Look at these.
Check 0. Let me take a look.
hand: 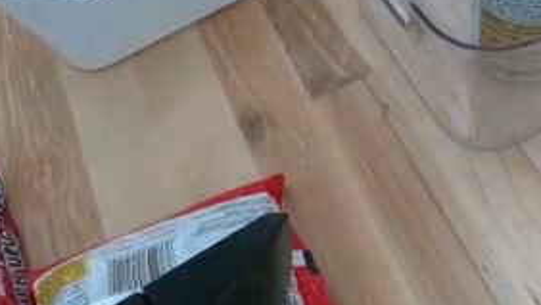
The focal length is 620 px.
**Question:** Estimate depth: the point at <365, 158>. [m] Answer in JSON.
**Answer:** {"answer_m": 0.335}

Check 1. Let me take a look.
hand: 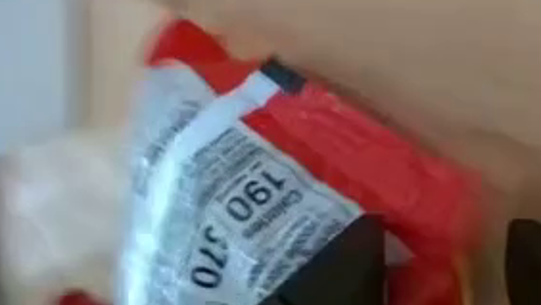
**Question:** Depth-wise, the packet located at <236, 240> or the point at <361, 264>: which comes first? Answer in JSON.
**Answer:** {"answer": "point at <361, 264>"}

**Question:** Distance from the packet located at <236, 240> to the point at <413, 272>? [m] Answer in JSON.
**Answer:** {"answer_m": 0.034}

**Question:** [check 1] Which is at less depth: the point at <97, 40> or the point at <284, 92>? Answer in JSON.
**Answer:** {"answer": "point at <284, 92>"}

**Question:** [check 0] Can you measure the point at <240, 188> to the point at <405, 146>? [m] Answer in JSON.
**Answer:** {"answer_m": 0.090}

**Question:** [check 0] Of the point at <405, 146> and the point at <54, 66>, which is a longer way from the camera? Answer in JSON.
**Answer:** {"answer": "point at <54, 66>"}

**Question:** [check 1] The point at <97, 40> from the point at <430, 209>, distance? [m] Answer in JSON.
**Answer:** {"answer_m": 0.184}

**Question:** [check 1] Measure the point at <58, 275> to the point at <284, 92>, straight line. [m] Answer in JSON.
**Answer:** {"answer_m": 0.289}

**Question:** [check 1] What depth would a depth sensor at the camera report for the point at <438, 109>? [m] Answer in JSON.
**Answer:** {"answer_m": 0.115}

